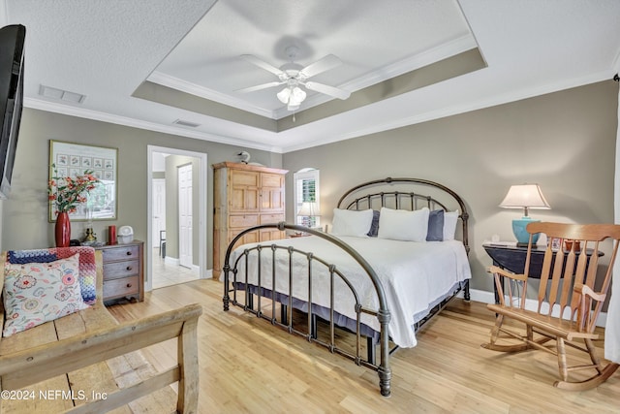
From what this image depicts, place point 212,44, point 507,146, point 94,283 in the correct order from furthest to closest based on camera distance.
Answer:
point 507,146, point 212,44, point 94,283

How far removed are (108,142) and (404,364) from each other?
4.26 metres

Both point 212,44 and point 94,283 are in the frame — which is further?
point 212,44

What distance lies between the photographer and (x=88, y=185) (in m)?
3.41

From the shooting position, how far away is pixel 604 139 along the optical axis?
2.70 metres

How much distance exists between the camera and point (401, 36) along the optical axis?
2.60 meters

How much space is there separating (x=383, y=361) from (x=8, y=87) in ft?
7.39

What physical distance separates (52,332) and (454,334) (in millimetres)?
3035

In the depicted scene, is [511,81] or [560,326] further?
[511,81]

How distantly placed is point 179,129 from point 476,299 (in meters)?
4.74

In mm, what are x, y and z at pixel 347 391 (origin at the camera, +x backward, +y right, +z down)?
(-1814, 240, 1184)

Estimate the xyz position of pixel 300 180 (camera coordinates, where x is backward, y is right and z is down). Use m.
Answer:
(-5.64, -0.18, -0.52)

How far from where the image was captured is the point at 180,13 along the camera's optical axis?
1865 mm

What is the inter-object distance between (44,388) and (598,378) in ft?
10.1

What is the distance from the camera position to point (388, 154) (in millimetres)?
4258

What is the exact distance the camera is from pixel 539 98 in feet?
9.98

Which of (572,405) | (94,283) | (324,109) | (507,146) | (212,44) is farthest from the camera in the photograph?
(324,109)

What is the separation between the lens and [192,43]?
8.70 feet

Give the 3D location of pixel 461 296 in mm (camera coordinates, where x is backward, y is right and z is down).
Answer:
(-3559, 1913, 1125)

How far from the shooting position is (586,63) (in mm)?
2541

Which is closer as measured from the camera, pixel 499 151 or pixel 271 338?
pixel 271 338

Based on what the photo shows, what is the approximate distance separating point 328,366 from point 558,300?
2.60 m

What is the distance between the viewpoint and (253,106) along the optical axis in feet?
14.0
